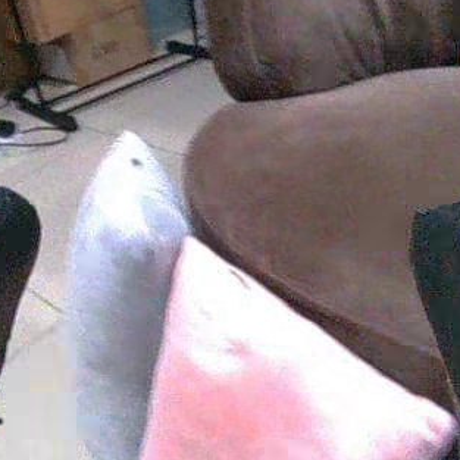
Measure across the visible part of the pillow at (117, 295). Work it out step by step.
Physical span ≈ 37.2 cm
Opposite edges: (88, 448), (147, 147)
Apparent span = √((147 − 88)² + (448 − 147)²) = 307 px
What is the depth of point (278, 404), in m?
0.438
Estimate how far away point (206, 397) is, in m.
0.491
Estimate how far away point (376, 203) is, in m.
0.507
